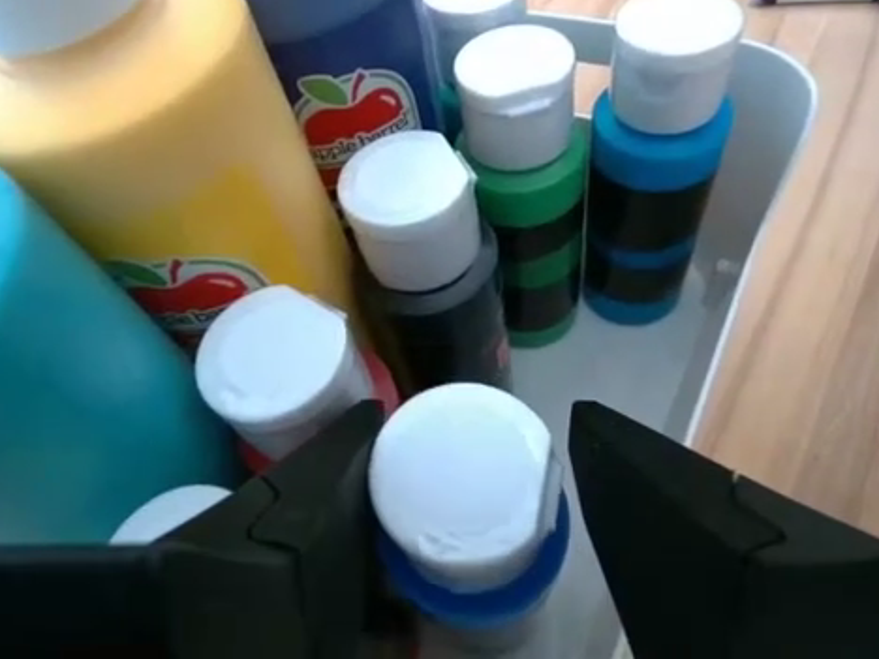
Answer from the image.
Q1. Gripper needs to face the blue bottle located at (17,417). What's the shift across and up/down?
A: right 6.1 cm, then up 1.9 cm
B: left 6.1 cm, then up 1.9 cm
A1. B

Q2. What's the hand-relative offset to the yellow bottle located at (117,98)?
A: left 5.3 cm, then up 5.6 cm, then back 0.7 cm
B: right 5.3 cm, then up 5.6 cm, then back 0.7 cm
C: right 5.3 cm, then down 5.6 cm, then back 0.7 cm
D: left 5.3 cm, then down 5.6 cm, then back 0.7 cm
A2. A

